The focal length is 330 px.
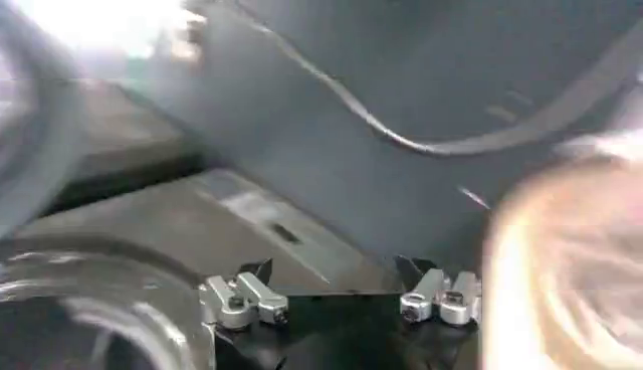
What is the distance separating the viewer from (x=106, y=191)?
2.188 feet

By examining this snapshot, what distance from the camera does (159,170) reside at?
721mm
